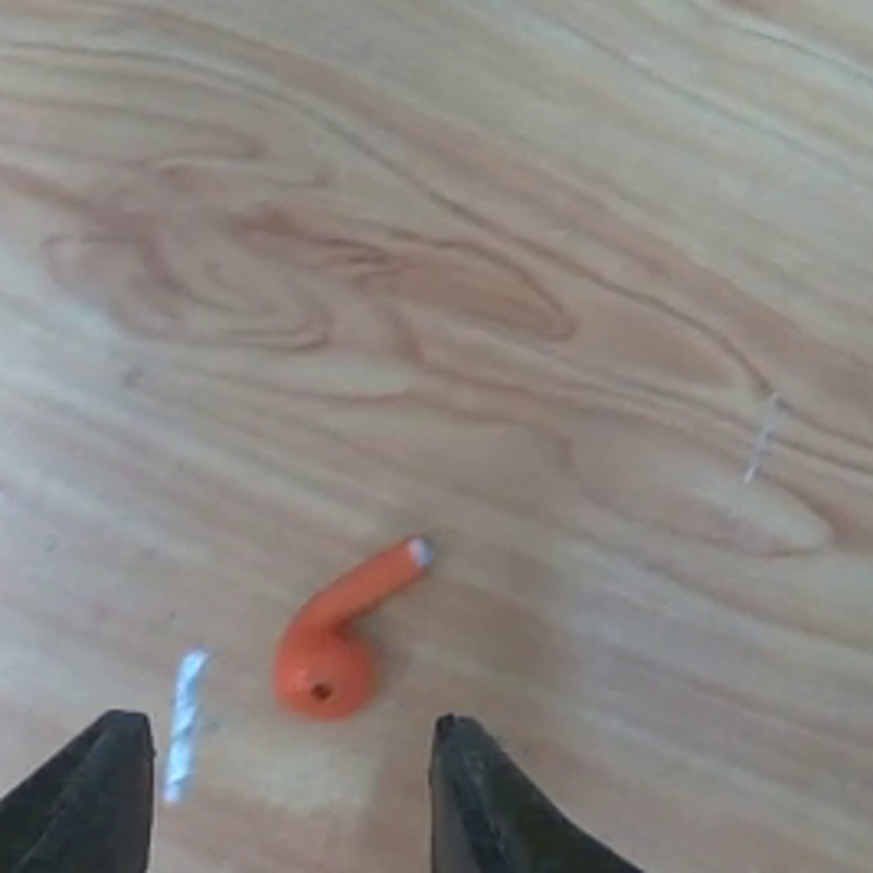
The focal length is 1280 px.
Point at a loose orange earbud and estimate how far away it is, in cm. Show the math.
Position in the image: (335, 639)
Opposite edges: (305, 717), (374, 555)
Span in pixels = √((374 − 305)² + (717 − 555)²) = 176 px
Actual span ≈ 2.8 cm
Distance = focal length × actual span ÷ span in pixels = 1280 × 2.8 ÷ 176 = 20.4 cm
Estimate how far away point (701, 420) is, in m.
0.196
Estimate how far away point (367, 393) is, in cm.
19.9
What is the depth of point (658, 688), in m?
0.203
